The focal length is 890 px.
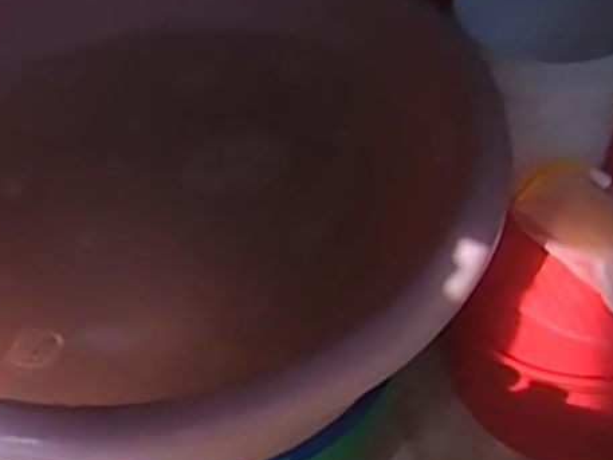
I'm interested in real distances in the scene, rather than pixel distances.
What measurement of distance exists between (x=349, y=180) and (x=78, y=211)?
0.539ft

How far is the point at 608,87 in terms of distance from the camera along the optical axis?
1.724 feet

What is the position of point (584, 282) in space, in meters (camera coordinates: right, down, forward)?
(0.172, 0.032, 0.551)

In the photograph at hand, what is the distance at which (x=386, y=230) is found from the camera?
1.505 ft

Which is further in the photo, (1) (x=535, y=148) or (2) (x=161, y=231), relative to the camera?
(1) (x=535, y=148)

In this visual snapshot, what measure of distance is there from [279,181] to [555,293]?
19.8 centimetres

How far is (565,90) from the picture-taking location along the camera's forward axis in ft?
1.719

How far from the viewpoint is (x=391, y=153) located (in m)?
0.474

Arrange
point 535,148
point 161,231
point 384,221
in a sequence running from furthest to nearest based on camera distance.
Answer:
point 535,148
point 161,231
point 384,221

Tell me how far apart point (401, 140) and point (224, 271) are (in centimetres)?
12.2

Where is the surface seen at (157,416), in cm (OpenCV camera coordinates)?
(-5.8, 7.2, 34.5)

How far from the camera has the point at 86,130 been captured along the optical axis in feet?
1.787

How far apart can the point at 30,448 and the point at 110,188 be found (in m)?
0.210

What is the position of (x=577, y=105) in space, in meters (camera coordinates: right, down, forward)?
(0.162, -0.074, 0.533)

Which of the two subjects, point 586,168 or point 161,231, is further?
point 586,168

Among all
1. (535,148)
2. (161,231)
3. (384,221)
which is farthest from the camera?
(535,148)

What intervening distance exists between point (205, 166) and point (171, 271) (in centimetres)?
6.5

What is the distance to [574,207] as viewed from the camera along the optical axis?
567mm

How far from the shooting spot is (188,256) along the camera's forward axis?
1.662 ft

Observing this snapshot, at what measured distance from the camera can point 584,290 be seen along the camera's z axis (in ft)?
1.810

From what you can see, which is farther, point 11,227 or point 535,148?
point 535,148

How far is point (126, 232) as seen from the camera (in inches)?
20.35

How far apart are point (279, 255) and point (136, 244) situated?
0.285 feet
